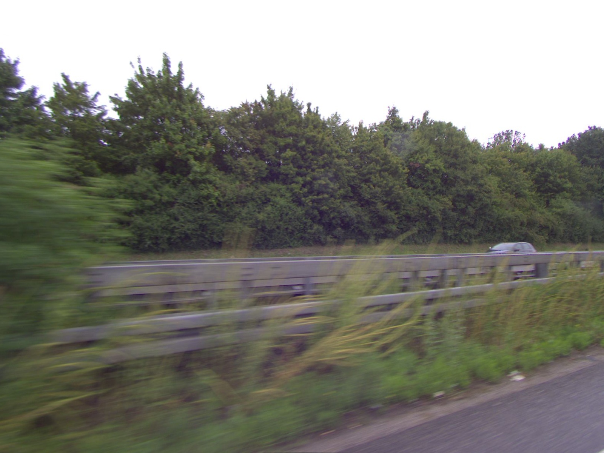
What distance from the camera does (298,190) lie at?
30.2 meters

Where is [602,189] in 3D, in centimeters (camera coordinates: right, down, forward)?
(4637, -549, 5672)

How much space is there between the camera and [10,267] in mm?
2682

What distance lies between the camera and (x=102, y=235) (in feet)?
11.5

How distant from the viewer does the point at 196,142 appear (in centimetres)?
2762

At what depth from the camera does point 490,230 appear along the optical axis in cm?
4340

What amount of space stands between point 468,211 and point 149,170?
3154cm

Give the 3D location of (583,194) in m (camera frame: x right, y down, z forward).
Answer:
(42.55, -4.61, 55.67)

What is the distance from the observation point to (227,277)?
310 centimetres

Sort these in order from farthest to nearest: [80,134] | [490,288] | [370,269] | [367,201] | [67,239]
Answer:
1. [367,201]
2. [80,134]
3. [490,288]
4. [370,269]
5. [67,239]

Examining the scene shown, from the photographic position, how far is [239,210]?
27.6m

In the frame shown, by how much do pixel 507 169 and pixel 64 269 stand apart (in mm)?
56344

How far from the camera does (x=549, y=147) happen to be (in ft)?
187

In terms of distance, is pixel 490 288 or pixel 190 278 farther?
pixel 490 288

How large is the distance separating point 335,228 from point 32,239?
2935cm

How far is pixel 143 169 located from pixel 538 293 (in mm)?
23774

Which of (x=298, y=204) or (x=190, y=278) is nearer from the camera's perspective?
(x=190, y=278)

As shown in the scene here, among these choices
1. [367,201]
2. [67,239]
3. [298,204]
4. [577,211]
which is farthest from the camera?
[577,211]

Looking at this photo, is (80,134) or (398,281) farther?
(80,134)

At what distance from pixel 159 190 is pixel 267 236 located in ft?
28.0

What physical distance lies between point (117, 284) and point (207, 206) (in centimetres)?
2402

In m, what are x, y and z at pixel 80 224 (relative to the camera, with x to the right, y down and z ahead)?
(-1.93, -0.01, 3.27)

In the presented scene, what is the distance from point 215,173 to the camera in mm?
27228
